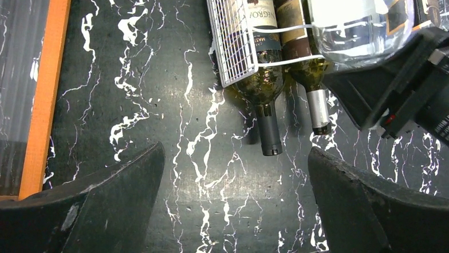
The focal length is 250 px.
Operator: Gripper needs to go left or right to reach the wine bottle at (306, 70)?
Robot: Right
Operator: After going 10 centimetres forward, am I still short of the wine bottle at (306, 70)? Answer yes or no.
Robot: Yes
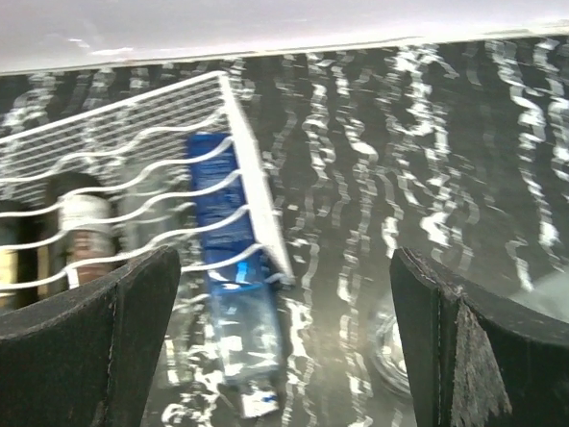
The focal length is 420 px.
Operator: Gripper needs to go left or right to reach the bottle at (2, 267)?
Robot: Left
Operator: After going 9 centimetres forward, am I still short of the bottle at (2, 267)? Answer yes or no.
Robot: Yes
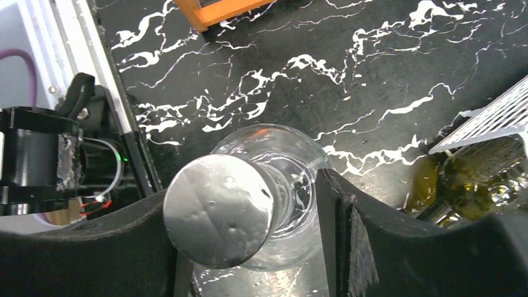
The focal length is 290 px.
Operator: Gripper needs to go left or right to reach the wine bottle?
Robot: Right
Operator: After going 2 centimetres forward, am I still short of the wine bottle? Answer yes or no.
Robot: Yes
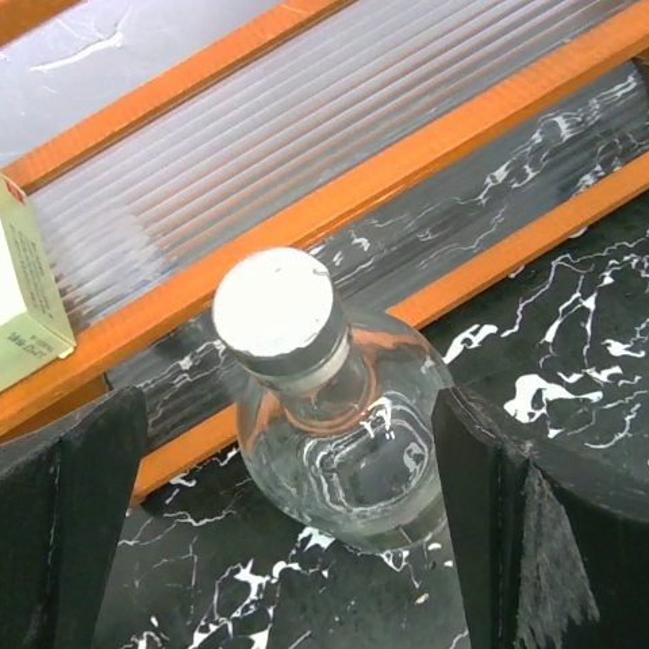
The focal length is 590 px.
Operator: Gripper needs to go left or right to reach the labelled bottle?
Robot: Right
